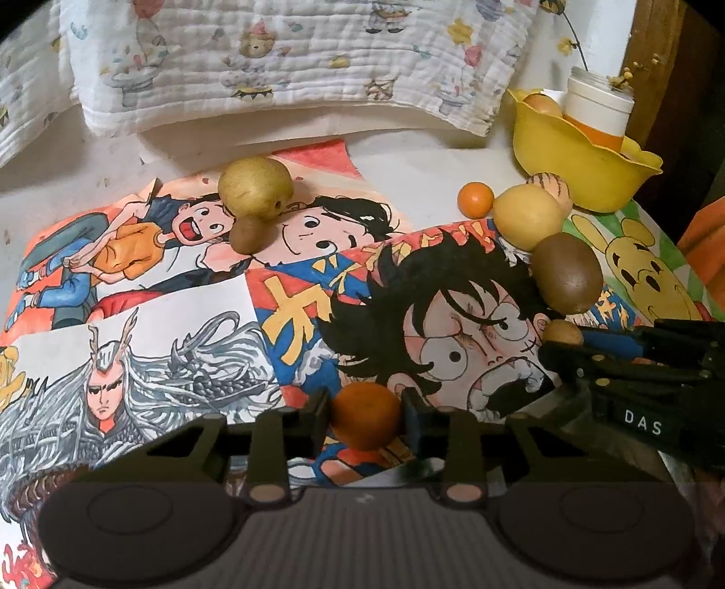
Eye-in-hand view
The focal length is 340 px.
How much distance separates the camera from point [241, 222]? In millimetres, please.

Around 228 millimetres

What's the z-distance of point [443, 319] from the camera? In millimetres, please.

Around 211 millimetres

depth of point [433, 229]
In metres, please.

Around 0.266 metres

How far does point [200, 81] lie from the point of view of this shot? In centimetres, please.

Around 18.6 centimetres

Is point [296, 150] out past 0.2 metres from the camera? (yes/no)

Yes

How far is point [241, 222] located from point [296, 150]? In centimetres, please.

Around 13.9 centimetres

